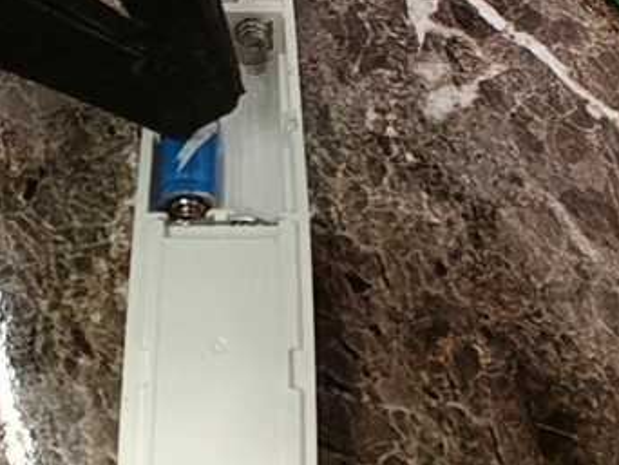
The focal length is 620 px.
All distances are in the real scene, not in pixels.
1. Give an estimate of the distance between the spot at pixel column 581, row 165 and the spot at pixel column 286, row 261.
8.1 centimetres
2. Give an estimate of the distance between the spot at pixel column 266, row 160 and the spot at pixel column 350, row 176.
2.4 centimetres
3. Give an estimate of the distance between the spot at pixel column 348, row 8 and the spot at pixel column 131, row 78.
8.0 centimetres
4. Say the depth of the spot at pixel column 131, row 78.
9.1 centimetres
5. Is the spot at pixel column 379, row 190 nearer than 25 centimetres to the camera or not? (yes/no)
Yes
